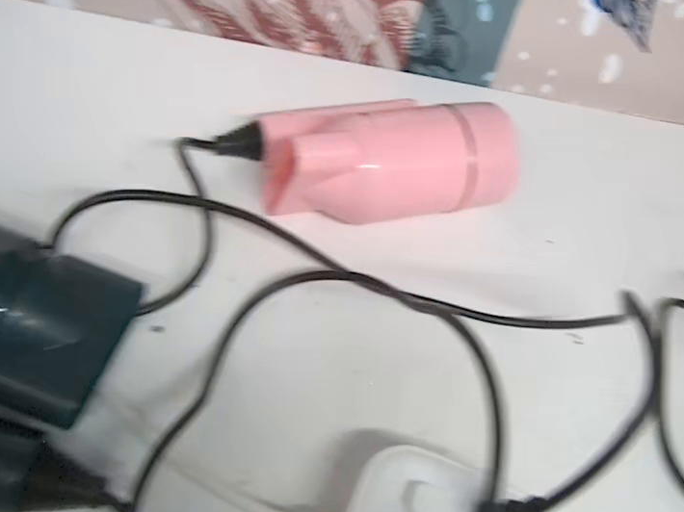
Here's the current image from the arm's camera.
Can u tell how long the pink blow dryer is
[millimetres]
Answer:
Maybe 160 millimetres.
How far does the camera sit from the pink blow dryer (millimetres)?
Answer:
I'd estimate 372 millimetres.
